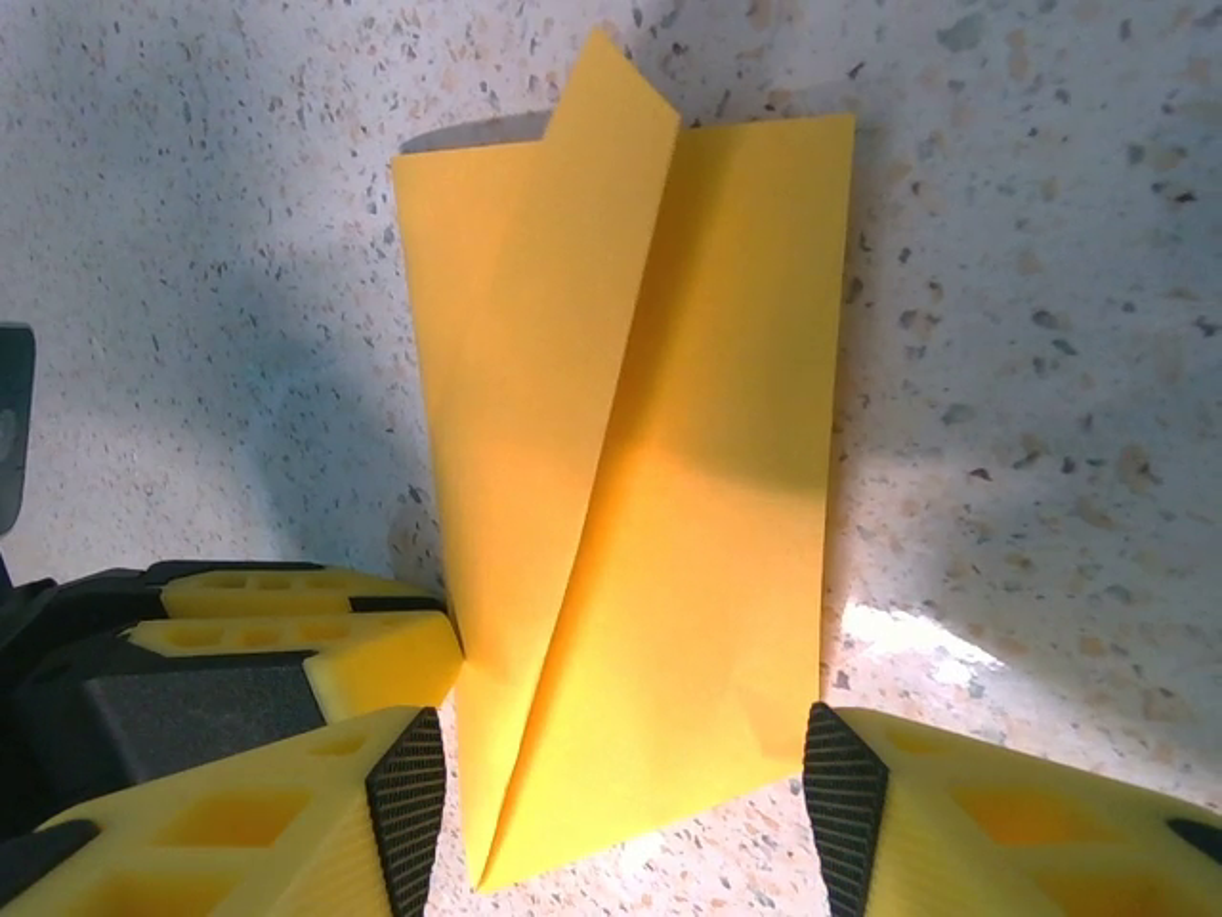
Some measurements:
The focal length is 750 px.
Measure the paper for me, longest side. -> 0.132 meters
